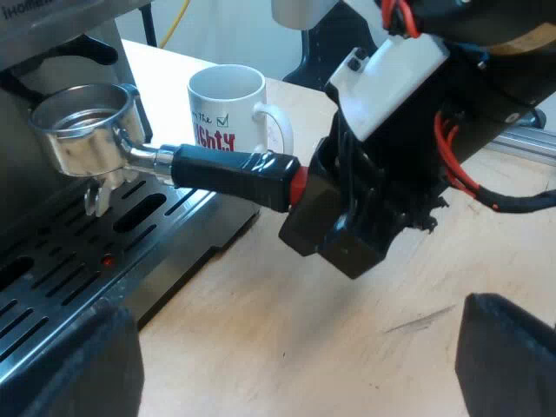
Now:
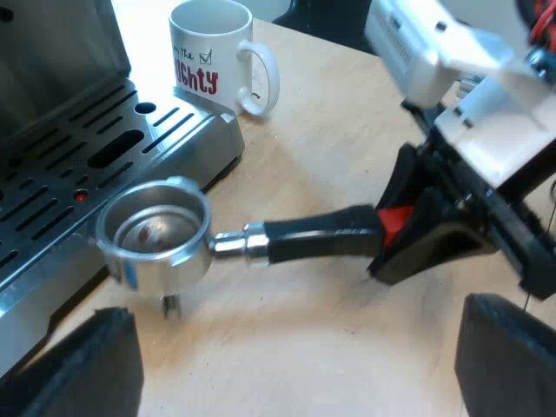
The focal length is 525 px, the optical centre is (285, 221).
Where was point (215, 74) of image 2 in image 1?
[231, 135]
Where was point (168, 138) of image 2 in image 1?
[188, 200]
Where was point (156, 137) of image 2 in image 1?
[178, 200]
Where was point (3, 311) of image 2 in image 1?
hidden
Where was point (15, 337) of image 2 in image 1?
hidden
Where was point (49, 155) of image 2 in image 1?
[77, 221]
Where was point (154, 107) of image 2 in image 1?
hidden
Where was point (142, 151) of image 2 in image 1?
[165, 214]
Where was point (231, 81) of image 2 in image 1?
[247, 140]
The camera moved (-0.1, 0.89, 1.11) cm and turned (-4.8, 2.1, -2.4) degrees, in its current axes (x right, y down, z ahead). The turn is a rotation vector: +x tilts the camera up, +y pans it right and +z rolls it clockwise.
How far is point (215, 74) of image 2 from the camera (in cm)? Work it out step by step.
In image 1: (231, 135)
Lens distortion: small
Corrected for the turn = (231, 135) rotated by (4.8, -2.1, 2.4) degrees = (215, 86)
Parallax in y = 86 - 74 = 12 px
Pixels from centre = 86 - 221 = -135 px
Depth = (focal length * move down - pixels from centre * move ahead) / parallax = (525 * 0.89 - (-135) * 1.11) / 12 = (467.25 - (-149.85)) / 12 = 617.1 / 12 = 51.4 cm
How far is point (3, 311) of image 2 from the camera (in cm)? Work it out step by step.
In image 1: hidden, so can't triangulate
Depth by eye ~ 32.0 cm
